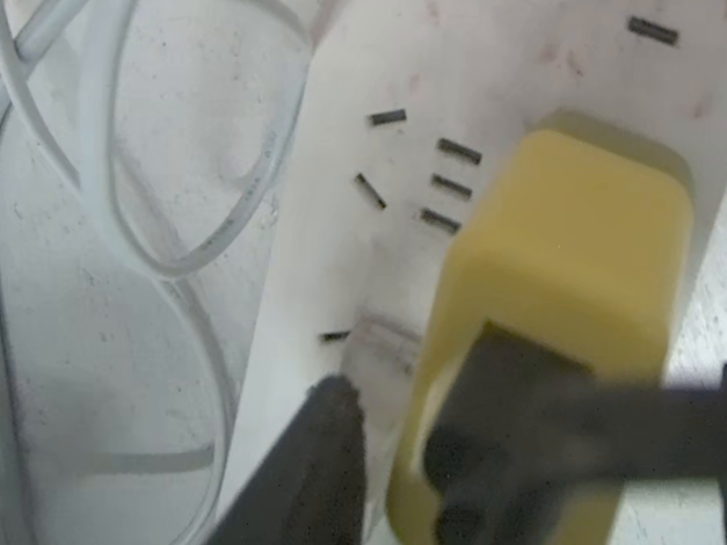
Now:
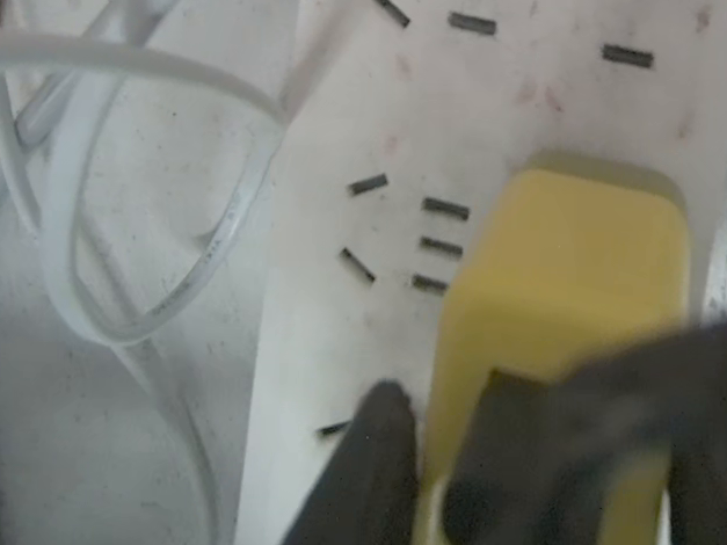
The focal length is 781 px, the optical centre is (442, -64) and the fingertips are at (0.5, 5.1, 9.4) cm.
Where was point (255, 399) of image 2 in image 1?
[263, 307]
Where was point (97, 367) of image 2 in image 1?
[119, 287]
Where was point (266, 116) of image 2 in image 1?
[299, 44]
